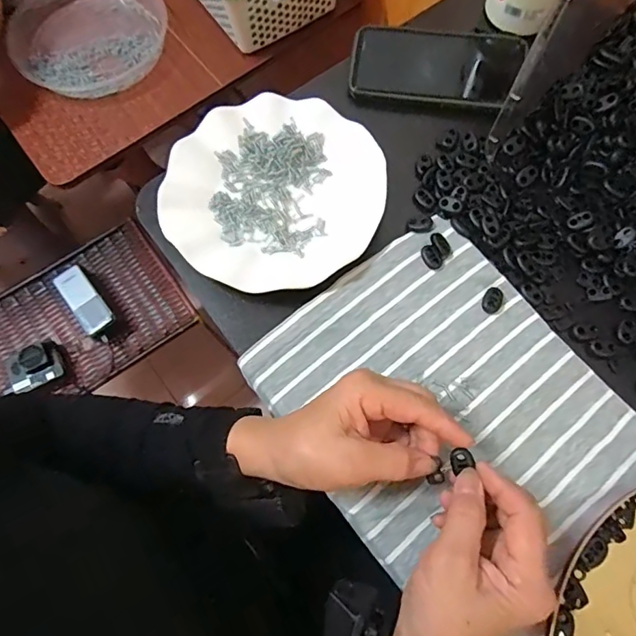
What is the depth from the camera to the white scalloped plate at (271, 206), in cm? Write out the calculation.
Edge pixels: (157, 193), (387, 193)
Physical size across the line of sight ≈ 19.6 cm
Size in the image = 387 - 157 = 230 px
Focal length ≈ 490 px
Depth = focal length · physical size / size in the image = 490 · 19.6 / 230 = 41.8 cm
